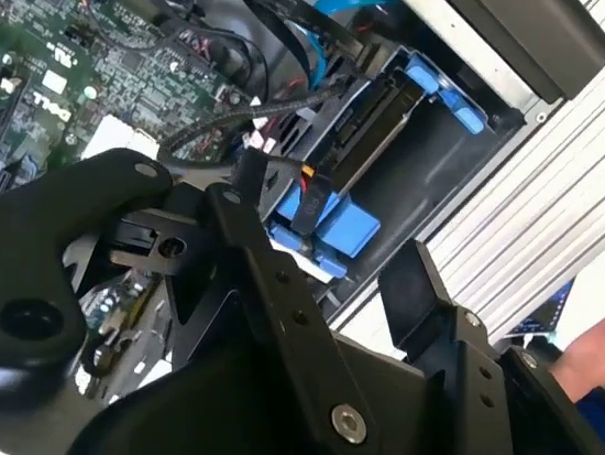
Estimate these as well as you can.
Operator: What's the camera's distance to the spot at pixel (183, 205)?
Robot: 109 mm
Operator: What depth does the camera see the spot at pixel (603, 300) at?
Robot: 622 mm
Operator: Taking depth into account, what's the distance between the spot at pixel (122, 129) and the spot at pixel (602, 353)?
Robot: 714 mm
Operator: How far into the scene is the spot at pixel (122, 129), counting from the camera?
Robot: 329 mm
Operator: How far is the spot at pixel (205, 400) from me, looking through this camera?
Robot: 68 mm
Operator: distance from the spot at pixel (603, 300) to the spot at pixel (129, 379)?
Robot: 649 mm
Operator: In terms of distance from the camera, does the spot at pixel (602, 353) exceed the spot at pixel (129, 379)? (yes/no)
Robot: yes
